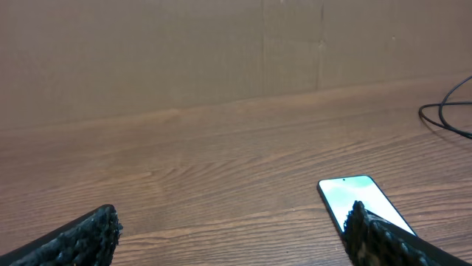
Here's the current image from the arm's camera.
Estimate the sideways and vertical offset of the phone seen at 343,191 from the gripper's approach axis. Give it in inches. 5.6 inches to the right and 5.3 inches down
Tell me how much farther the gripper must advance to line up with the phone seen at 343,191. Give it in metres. about 0.179 metres
